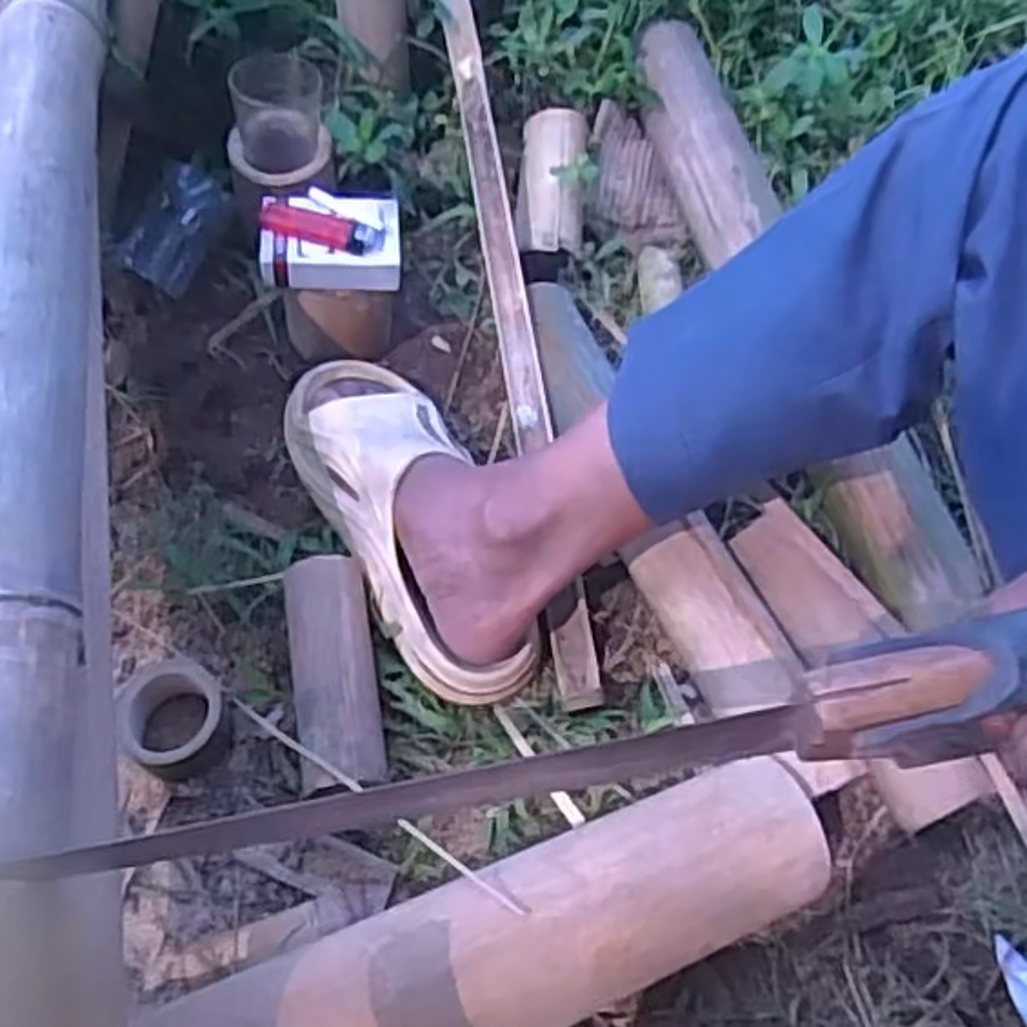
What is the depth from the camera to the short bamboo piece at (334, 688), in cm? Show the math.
Edges: (307, 557), (333, 786)
True size across the view ≈ 14.7 cm
Size in the image = sqrt((333 - 307)^2 + (786 - 557)^2) = 230 px
Focal length ≈ 1020 px
Distance from the camera = focal length * true size / size in the image = 1020 * 14.7 / 230 = 65.2 cm
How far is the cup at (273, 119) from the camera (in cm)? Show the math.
Edges: (279, 51), (279, 188)
True size across the view ≈ 10.3 cm
Size in the image = 188 - 51 = 137 px
Distance from the camera = focal length * true size / size in the image = 1020 * 10.3 / 137 = 76.7 cm
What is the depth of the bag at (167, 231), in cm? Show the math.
Edges: (211, 175), (145, 282)
True size across the view ≈ 10.1 cm
Size in the image = sqrt((211 - 145)^2 + (282 - 175)^2) = 126 px
Distance from the camera = focal length * true size / size in the image = 1020 * 10.1 / 126 = 81.8 cm
